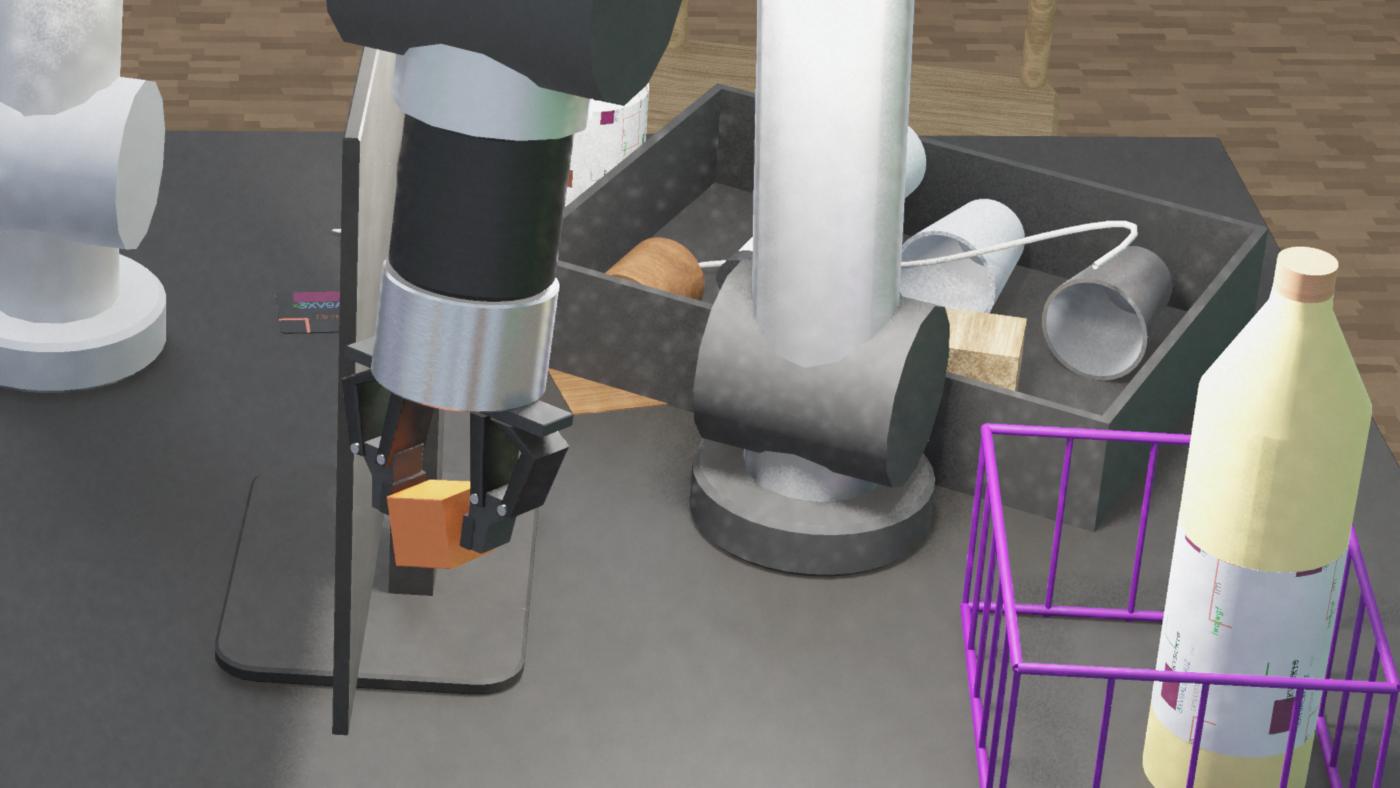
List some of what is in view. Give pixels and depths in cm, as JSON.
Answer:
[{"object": "cup", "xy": [967, 274], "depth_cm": 242.5}]

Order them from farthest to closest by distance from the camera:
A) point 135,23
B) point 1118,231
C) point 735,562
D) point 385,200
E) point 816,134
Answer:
point 135,23, point 1118,231, point 735,562, point 816,134, point 385,200

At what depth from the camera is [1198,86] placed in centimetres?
495.1

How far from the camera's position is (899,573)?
83.65 inches

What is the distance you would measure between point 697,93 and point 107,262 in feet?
5.074

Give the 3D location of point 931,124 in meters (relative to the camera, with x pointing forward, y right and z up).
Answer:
(3.709, 0.235, 0.274)

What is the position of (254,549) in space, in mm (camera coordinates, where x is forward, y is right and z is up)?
(2084, -254, -89)

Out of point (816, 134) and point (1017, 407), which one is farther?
point (1017, 407)

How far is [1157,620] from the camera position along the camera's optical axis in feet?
6.867

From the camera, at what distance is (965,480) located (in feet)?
7.230

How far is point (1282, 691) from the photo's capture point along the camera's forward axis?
6.223ft

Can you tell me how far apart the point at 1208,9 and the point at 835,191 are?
3.280 meters

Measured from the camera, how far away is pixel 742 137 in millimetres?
2523

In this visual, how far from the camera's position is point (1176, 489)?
2229 millimetres

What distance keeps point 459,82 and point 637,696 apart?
1.933 ft

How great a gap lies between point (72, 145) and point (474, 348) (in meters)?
0.715

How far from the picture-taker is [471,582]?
206.8cm

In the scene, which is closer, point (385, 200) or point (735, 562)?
point (385, 200)
